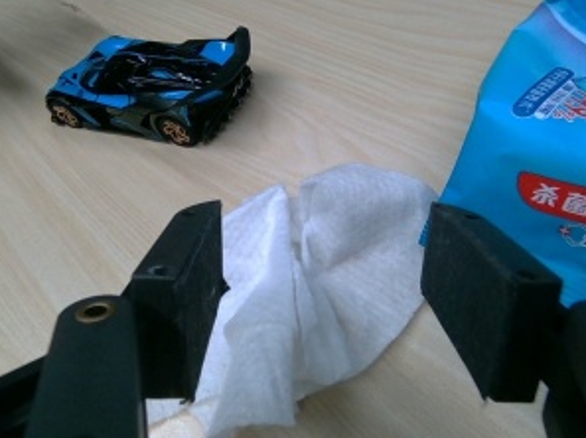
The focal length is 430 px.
[request] A point one quarter of the way from the white tissue toward the pack lies on which side of the white tissue, right or left?
[reply] right
[request] Scanning the photo bottom row first and moving up, which gets encountered later, the car or the pack?
[reply] the car
[request] After rotating the image 180 degrees, is the pack on the left or right of the white tissue?
[reply] left
[request] Does the white tissue miss out on being the less distant of it and the pack from the lens?
[reply] yes
[request] After rotating the image 180 degrees, would the white tissue be shown lower than the car?
[reply] no
[request] When a scanner sweeps this picture from top to bottom, does it reach the pack later than the white tissue?
[reply] no
